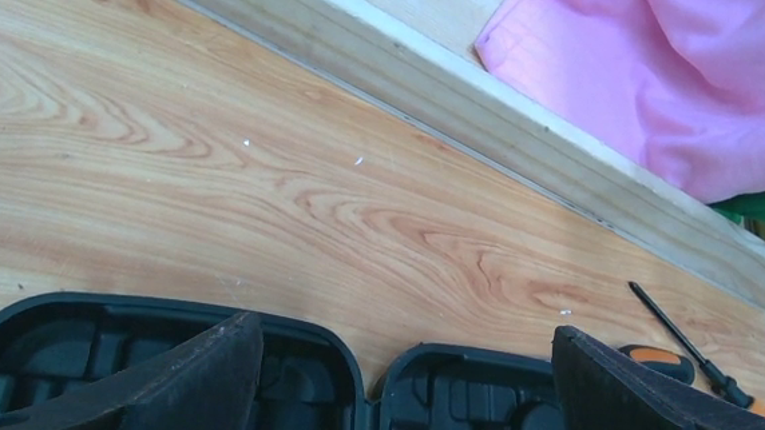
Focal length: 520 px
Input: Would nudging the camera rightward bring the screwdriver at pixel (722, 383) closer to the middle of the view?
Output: yes
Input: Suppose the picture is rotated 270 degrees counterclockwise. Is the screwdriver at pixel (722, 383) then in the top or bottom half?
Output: bottom
